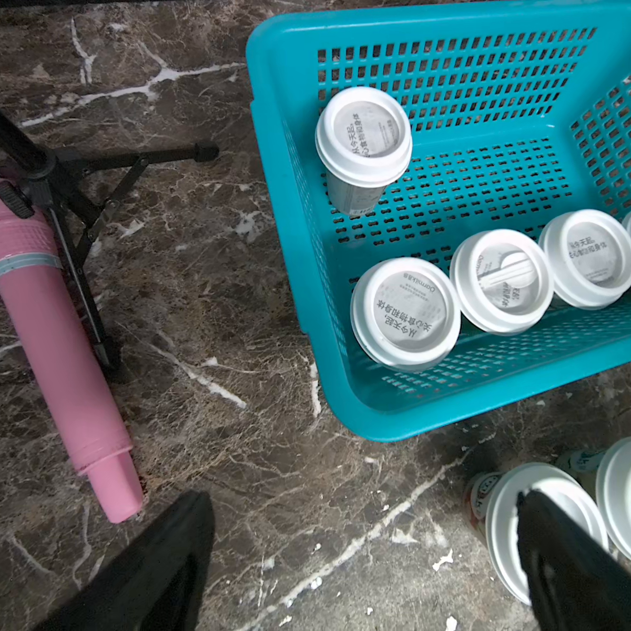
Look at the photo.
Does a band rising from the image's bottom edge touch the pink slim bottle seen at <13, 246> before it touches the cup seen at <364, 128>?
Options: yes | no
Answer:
yes
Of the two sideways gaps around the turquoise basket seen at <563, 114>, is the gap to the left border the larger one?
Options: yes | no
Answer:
yes
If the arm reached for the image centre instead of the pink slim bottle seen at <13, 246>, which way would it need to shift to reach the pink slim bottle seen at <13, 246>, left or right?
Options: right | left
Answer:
left
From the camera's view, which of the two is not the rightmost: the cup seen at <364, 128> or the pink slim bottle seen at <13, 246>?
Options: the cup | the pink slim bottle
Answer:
the pink slim bottle
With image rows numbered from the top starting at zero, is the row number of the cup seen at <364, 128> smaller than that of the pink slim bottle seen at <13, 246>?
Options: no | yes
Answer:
yes
